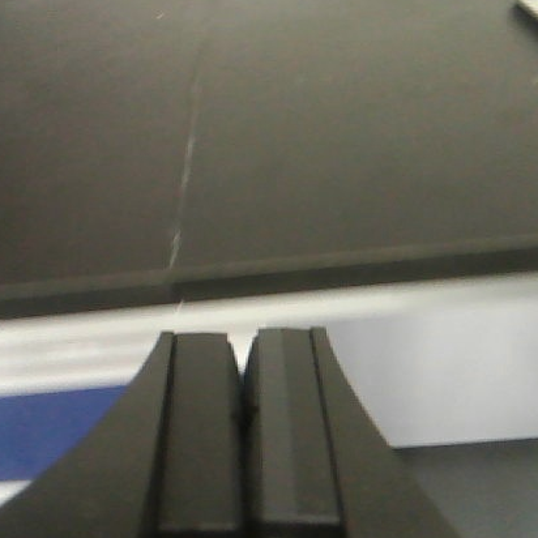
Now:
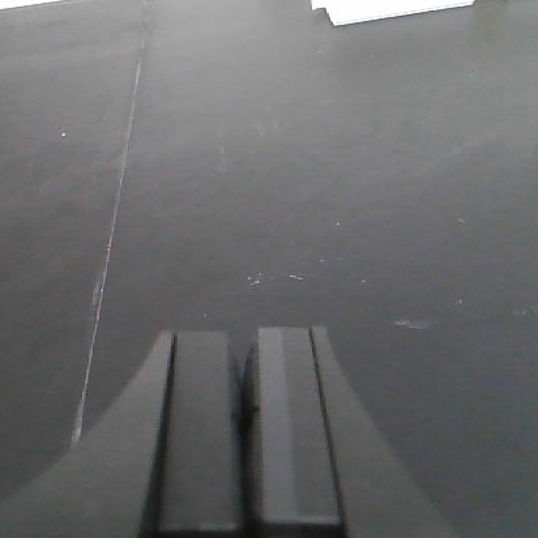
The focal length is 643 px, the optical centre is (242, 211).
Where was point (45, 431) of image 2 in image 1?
[167, 143]
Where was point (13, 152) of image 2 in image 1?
[125, 25]
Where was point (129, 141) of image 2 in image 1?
[208, 18]
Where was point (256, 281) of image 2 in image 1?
[297, 82]
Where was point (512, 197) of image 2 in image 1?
[474, 39]
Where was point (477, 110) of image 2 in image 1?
out of view
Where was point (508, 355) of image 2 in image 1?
[451, 106]
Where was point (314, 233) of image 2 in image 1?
[337, 59]
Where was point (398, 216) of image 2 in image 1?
[395, 49]
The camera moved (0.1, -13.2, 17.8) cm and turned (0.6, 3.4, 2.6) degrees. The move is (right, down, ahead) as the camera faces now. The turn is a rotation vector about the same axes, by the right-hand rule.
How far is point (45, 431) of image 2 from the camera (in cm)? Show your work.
Same point in image 1: (167, 143)
Lens distortion: small
With the camera's turn undone = (167, 143) rotated by (-0.6, -3.4, -2.6) degrees = (125, 154)
Disparity in y = 154 - 431 = -277 px
Pixels from centre = 154 - 211 = -57 px
Depth = (focal length × move down - pixels from centre × move ahead) / disparity = (643 × (-13.2) - (-57) × 17.8) / (-277) = (-8487.6 - (-1014.6)) / (-277) = -7473 / (-277) = 27.0 cm
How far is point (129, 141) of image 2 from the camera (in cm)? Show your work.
Same point in image 1: (208, 18)
Lens distortion: small
With the camera's turn undone = (208, 18) rotated by (-0.6, -3.4, -2.6) degrees = (161, 27)
Disparity in y = 27 - 141 = -114 px
Pixels from centre = 27 - 211 = -184 px
Depth = (focal length × move down - pixels from centre × move ahead) / disparity = (643 × (-13.2) - (-184) × 17.8) / (-114) = (-8487.6 - (-3275.2)) / (-114) = -5212.4 / (-114) = 45.7 cm
